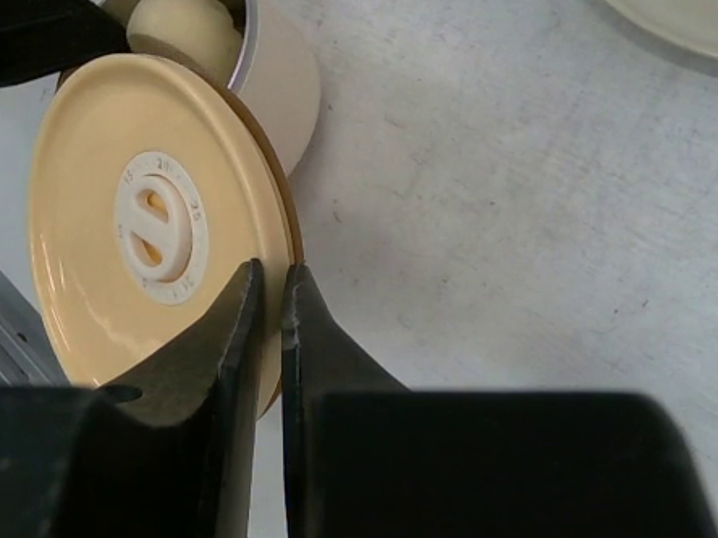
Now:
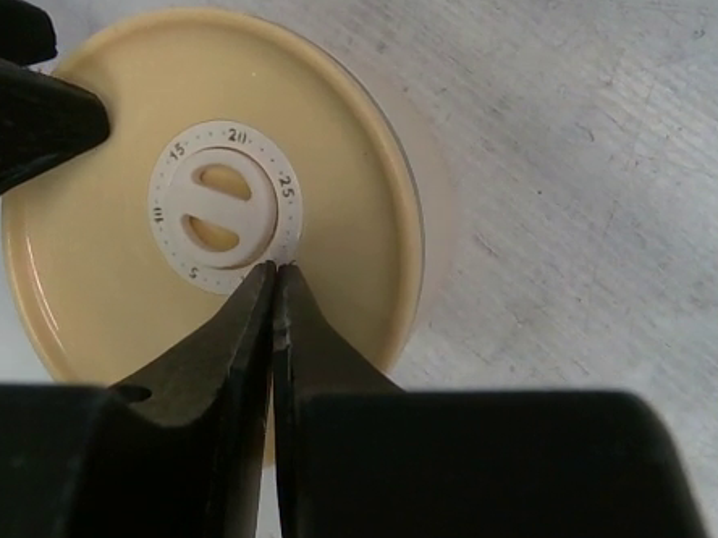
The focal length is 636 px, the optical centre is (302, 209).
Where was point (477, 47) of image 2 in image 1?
[373, 8]
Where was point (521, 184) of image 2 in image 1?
[408, 78]
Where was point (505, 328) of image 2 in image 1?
[411, 171]
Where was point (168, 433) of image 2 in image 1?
on the gripper
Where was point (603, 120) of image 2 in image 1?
[448, 28]
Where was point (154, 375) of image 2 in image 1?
on the gripper
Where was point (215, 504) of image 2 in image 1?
on the gripper
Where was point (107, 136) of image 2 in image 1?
moved
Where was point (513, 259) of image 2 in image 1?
[409, 124]
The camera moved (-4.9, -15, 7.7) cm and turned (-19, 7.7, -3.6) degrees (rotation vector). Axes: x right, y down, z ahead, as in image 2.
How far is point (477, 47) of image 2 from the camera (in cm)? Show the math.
Match in image 1: (373, 8)
Lens distortion: small
With the camera's turn undone = (373, 8) rotated by (19, -7.7, 3.6) degrees = (314, -256)
Disparity in y = -256 - 47 = -303 px
Pixels from centre = -256 - 209 = -465 px
Depth = (focal length * move down - pixels from centre * move ahead) / disparity = (636 * (-15) - (-465) * 7.7) / (-303) = (-9540 - (-3580.5)) / (-303) = -5959.5 / (-303) = 19.7 cm
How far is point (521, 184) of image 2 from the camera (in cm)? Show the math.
Match in image 1: (408, 78)
Lens distortion: small
With the camera's turn undone = (408, 78) rotated by (19, -7.7, 3.6) degrees = (345, -158)
Disparity in y = -158 - 184 = -342 px
Pixels from centre = -158 - 209 = -367 px
Depth = (focal length * move down - pixels from centre * move ahead) / disparity = (636 * (-15) - (-367) * 7.7) / (-342) = (-9540 - (-2825.9)) / (-342) = -6714.1 / (-342) = 19.6 cm
